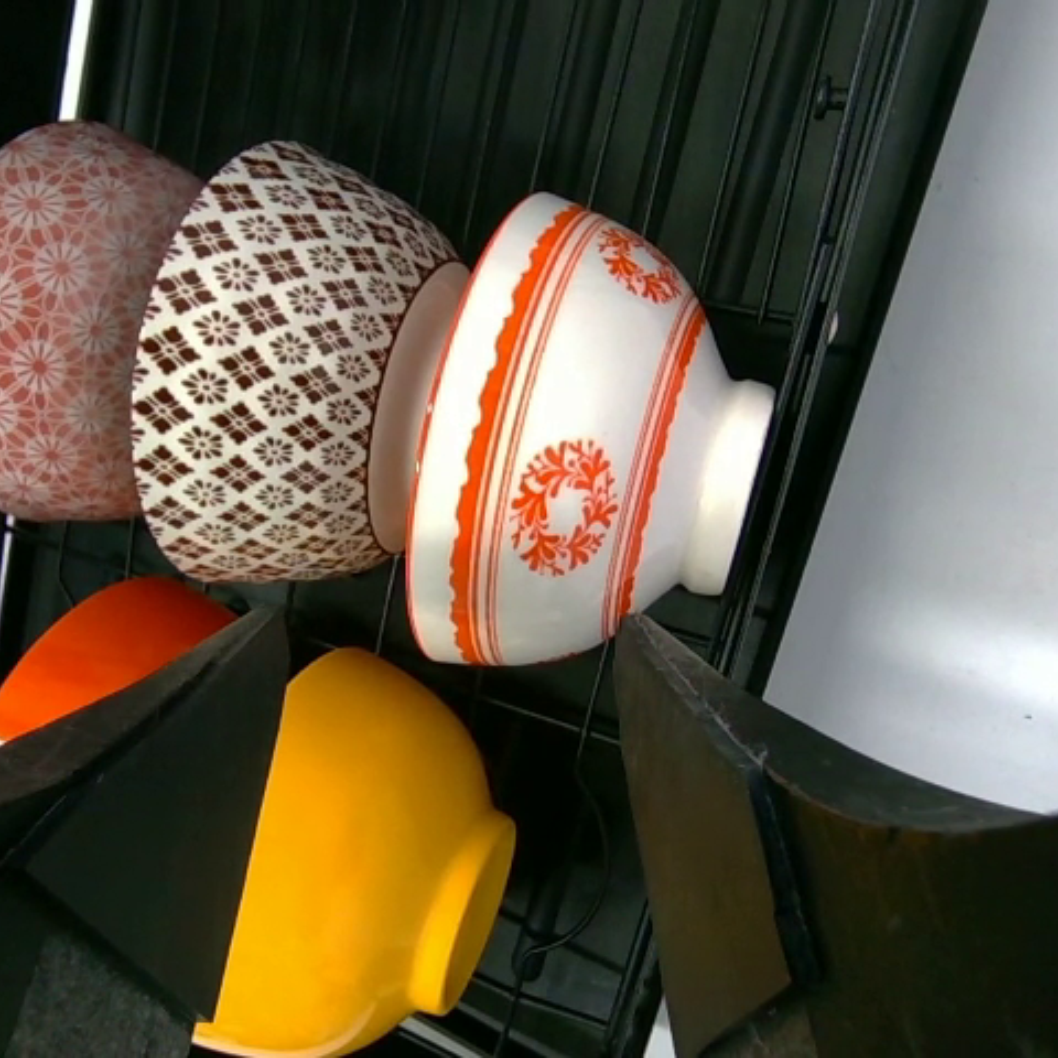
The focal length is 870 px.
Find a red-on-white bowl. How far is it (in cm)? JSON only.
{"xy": [594, 441], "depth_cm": 16.3}
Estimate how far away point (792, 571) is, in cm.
24.2
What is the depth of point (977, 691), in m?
0.264
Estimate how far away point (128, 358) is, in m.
0.215
